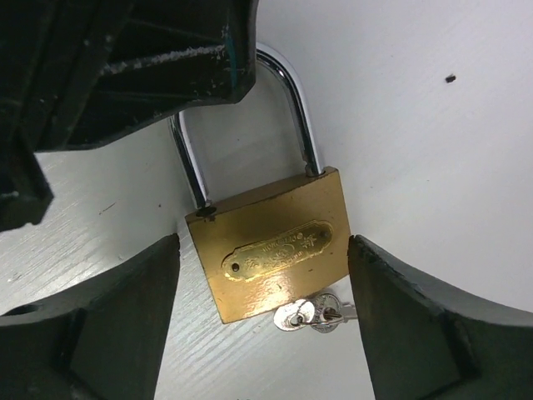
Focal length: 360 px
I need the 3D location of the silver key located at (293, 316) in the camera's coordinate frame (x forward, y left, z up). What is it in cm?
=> 18.1, -1.4, -5.8
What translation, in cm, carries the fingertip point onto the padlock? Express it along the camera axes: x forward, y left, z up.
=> -0.2, -0.3, 0.4
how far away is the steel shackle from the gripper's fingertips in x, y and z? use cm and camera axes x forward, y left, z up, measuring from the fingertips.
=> -1.0, -0.3, 7.2
